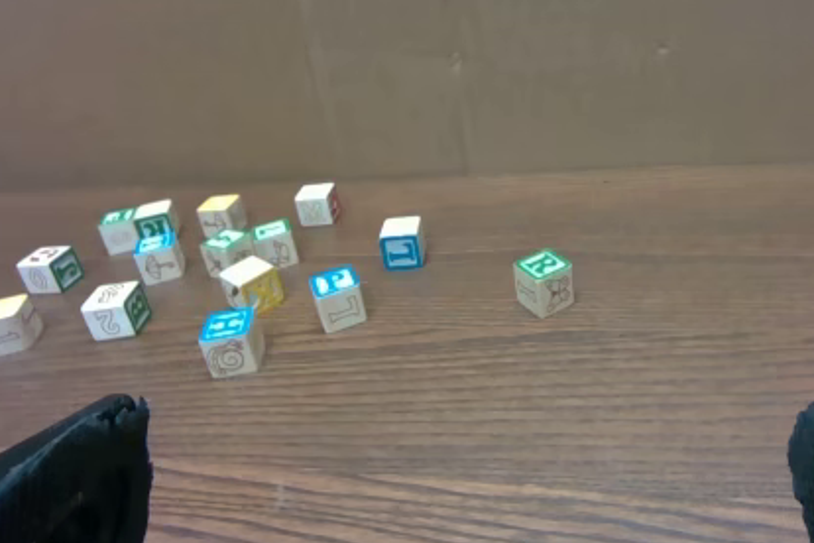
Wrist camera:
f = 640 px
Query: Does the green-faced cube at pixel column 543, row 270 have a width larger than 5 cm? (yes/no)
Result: No.
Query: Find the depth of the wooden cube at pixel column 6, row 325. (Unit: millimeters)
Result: 451
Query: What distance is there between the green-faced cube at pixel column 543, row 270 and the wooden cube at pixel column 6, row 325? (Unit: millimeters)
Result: 384
